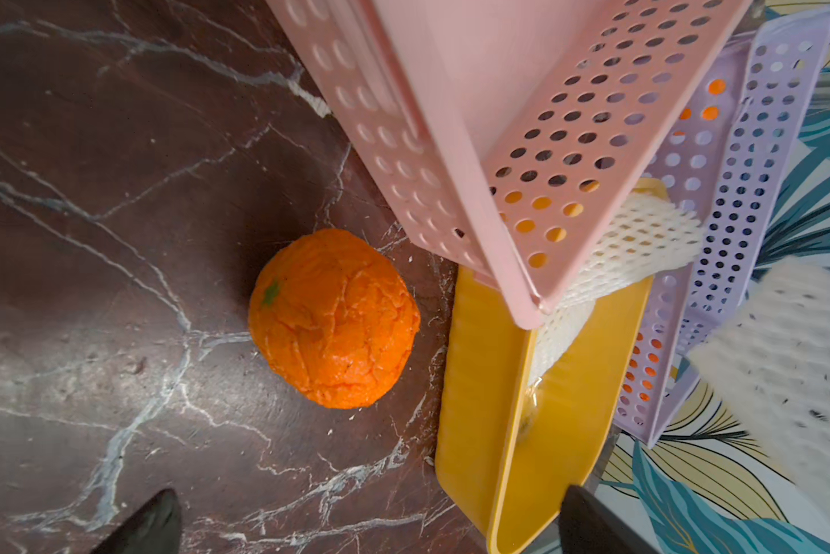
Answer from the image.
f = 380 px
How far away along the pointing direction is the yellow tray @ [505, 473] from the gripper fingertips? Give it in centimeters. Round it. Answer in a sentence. Ignoring sideways offset, the yellow tray @ [505, 473] is ahead of the fingertips along the gripper's pointing direction by 9 centimeters.
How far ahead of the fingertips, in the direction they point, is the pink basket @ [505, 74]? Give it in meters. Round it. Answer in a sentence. Along the gripper's pointing direction, the pink basket @ [505, 74] lies ahead of the fingertips by 0.19 meters.
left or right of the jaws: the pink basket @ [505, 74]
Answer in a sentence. To bring the tool in line with the pink basket @ [505, 74], nudge it right.
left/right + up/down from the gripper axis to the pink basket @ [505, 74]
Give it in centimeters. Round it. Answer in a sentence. To center the pink basket @ [505, 74] on the tool axis, the gripper moves 8 centimeters right and 9 centimeters up.
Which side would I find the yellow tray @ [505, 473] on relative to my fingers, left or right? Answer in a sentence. To bring the tool in line with the yellow tray @ [505, 473], nudge it right.
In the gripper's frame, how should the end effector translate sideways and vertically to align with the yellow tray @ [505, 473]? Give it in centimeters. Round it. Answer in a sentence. Aligning the claw with the yellow tray @ [505, 473] in the end effector's frame takes 8 centimeters right and 10 centimeters down.
